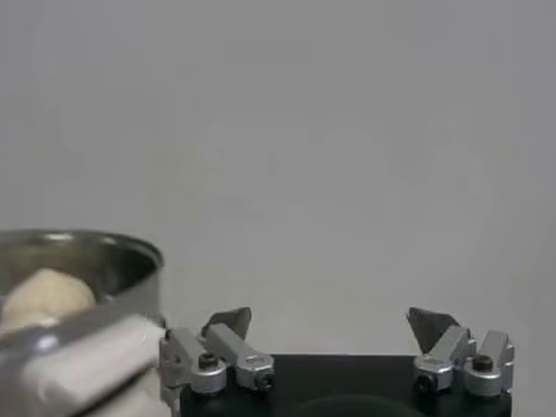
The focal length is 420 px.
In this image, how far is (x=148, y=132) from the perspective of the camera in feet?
2.22

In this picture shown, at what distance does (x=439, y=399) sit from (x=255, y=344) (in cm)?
52.1

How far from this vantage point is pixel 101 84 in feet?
2.32

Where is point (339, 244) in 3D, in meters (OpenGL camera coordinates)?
(0.082, -0.048, -0.550)

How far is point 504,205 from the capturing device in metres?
0.45

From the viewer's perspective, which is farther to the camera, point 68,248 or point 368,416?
point 68,248

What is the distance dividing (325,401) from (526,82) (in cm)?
43.3

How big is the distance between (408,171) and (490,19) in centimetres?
18.4

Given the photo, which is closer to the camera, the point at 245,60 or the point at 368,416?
the point at 368,416

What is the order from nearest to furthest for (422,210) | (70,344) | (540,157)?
(70,344)
(540,157)
(422,210)

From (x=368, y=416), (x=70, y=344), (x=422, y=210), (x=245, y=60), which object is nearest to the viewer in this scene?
(x=368, y=416)

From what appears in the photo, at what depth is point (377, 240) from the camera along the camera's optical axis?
1.723ft

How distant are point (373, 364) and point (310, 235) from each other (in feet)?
1.35

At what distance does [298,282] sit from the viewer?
58.3cm

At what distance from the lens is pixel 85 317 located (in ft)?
0.86

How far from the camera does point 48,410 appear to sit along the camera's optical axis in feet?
0.79

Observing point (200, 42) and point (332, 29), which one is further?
point (200, 42)

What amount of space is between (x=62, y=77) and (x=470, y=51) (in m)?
0.65

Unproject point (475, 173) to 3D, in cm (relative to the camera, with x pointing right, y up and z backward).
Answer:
(22.5, 4.0, -46.1)

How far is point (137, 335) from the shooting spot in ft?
0.94

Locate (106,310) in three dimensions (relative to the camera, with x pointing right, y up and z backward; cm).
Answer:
(-10.9, -6.6, -27.6)

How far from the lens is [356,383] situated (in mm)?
146

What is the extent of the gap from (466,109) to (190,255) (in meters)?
0.45
